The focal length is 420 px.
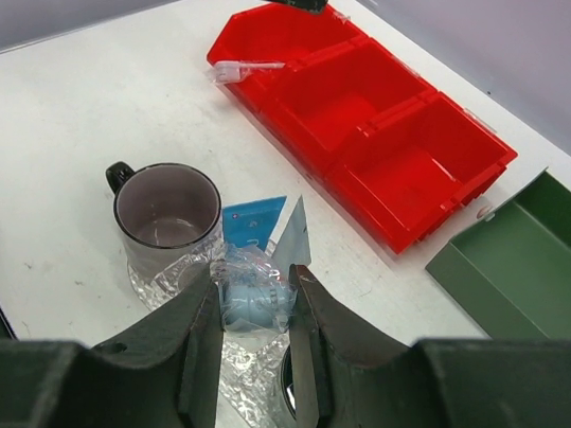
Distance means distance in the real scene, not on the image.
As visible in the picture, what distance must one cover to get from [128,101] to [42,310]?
28.7cm

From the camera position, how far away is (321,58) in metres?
0.51

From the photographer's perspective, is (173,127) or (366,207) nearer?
(366,207)

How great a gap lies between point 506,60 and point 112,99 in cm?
59.3

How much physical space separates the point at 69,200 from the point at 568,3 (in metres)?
0.68

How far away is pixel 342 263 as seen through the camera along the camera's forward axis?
0.45m

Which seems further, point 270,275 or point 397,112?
point 397,112

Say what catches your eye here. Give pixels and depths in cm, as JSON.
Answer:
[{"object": "blue packet", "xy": [253, 221], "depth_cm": 29.3}, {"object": "toothbrush", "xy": [247, 310], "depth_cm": 12.5}, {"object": "grey mug", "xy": [166, 212], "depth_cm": 41.7}, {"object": "tray", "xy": [247, 379], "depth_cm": 36.2}]

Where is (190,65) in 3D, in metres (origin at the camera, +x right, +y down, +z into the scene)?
(-0.136, -0.212, 0.589)

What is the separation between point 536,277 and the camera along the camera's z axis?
484 millimetres

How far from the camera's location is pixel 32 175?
0.44 m

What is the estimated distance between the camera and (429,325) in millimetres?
426

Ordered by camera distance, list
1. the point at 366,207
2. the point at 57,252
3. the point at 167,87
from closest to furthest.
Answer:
the point at 57,252, the point at 366,207, the point at 167,87

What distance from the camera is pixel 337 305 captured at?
0.10 meters

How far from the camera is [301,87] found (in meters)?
0.52

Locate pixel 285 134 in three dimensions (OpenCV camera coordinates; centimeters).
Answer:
(0.0, -9.5, 50.1)

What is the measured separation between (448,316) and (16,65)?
615mm

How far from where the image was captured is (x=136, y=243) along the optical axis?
1.054ft
